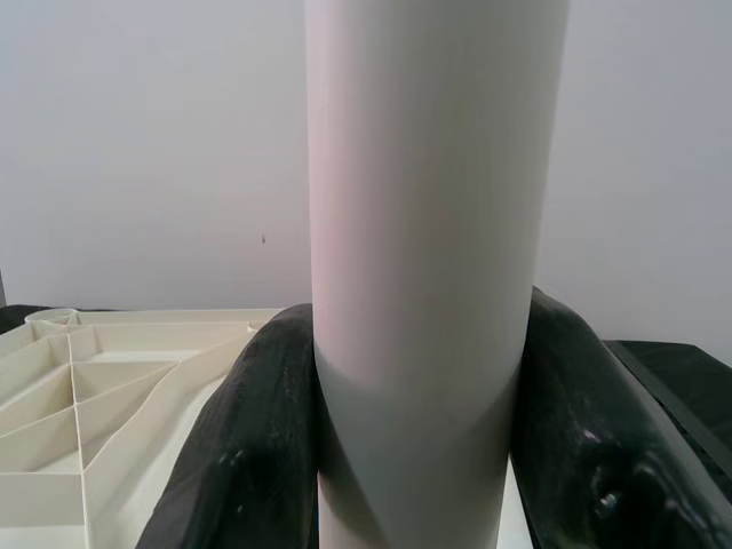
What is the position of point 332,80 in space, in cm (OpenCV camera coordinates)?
(-0.4, -2.4, 6.0)

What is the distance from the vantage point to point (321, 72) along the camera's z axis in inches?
2.40

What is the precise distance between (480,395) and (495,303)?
0.54 inches

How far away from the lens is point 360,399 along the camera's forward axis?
0.066 metres

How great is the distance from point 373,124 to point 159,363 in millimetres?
457

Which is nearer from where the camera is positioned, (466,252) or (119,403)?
(466,252)

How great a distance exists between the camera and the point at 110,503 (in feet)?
0.901

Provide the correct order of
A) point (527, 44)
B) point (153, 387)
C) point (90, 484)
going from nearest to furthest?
point (527, 44) → point (90, 484) → point (153, 387)

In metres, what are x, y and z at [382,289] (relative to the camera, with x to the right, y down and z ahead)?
(0.002, 0.003, 0.061)

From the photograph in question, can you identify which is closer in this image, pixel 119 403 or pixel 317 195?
pixel 317 195

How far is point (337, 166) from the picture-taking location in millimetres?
62

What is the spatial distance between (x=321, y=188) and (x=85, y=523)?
0.289 m

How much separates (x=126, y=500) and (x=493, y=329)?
300 millimetres

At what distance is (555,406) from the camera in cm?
6.1

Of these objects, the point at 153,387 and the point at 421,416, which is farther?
the point at 153,387

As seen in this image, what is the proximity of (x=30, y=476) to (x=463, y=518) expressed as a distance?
1.001 ft

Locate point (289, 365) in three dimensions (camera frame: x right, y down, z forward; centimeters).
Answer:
(-1.1, 1.4, 6.6)

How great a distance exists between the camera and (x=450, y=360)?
2.45 inches

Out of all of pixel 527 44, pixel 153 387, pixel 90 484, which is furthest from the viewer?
pixel 153 387

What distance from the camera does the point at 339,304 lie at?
6.5 centimetres

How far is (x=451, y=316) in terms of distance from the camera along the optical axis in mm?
61

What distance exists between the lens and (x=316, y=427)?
0.235 ft

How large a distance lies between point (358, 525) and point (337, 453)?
0.014 m
